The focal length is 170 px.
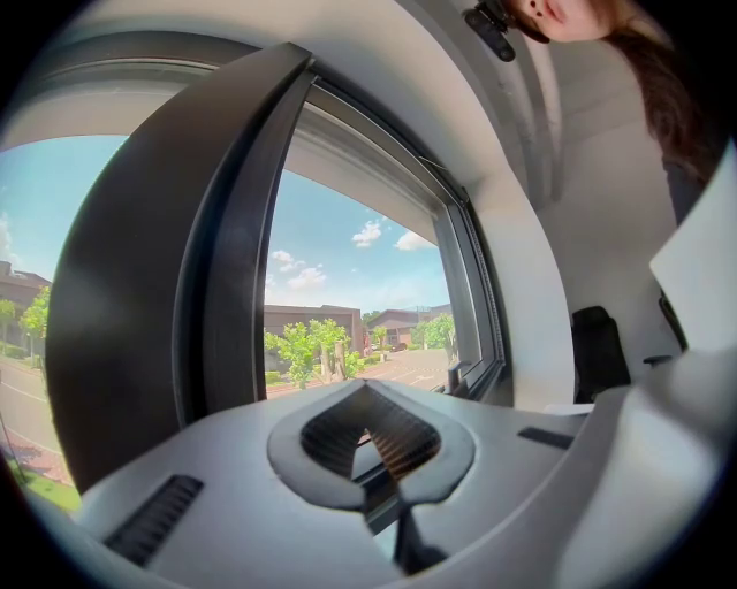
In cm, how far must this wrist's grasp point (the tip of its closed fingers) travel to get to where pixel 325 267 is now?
34.6

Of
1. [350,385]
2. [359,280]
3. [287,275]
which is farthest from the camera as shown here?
[359,280]

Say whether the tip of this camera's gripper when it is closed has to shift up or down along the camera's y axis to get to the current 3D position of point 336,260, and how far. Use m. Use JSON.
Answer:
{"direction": "up", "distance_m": 0.138}

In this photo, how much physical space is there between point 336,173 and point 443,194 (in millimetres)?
497

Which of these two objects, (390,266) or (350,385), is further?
(390,266)

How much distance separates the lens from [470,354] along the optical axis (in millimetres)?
653

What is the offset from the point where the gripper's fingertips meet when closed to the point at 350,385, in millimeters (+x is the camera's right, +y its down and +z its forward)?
(-15, 1, -16)

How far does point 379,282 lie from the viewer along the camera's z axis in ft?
1.71

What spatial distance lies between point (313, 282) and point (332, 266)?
0.07 meters

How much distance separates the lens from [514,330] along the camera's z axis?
1.882ft

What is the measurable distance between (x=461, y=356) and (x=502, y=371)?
187 mm

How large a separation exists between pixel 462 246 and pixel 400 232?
33.4 centimetres

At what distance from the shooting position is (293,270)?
1.203 ft

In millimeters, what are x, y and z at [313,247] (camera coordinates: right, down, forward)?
(-121, -110, 407)

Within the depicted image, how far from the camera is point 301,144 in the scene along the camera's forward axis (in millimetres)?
383

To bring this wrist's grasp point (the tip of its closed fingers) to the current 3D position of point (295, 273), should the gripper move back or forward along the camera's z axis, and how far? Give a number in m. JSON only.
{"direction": "forward", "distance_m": 0.259}

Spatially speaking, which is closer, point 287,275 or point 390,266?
point 287,275

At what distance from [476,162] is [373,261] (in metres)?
0.68

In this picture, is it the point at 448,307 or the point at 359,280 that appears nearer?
the point at 359,280

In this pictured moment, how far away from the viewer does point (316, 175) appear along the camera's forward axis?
42.1 cm

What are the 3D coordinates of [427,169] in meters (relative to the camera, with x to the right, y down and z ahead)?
(0.222, -0.425, 0.502)

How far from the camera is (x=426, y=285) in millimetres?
658

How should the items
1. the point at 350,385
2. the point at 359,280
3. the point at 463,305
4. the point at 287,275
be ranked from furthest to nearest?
the point at 463,305 → the point at 359,280 → the point at 287,275 → the point at 350,385

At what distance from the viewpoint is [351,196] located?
19.40 inches

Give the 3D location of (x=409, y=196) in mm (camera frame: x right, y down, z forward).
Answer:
(193, -408, 659)

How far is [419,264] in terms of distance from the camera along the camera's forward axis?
65.1 cm

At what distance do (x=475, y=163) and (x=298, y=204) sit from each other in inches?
30.45
